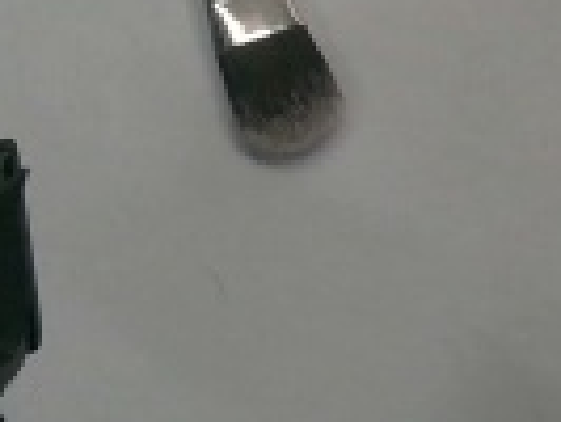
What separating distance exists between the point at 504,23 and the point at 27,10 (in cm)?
10.4

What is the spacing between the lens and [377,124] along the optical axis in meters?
0.18

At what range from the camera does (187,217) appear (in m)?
0.18

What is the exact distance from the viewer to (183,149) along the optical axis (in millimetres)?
183

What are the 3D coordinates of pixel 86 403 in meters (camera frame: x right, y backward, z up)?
(-0.032, -0.165, -0.032)

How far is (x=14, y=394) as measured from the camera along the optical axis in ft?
0.55

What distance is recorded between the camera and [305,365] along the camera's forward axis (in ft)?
0.53

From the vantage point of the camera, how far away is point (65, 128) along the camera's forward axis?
191mm

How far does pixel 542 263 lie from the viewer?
0.16 meters

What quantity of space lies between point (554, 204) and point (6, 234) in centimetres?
10.6

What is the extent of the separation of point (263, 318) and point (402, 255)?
27 millimetres

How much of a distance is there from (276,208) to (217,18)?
0.149 ft

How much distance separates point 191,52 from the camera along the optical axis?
0.19 meters

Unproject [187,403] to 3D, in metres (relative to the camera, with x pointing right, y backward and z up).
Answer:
(-0.015, -0.161, -0.032)

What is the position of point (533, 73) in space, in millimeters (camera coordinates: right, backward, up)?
(50, -176, 27)

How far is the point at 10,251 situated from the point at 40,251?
0.09 m

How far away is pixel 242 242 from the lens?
17.2cm
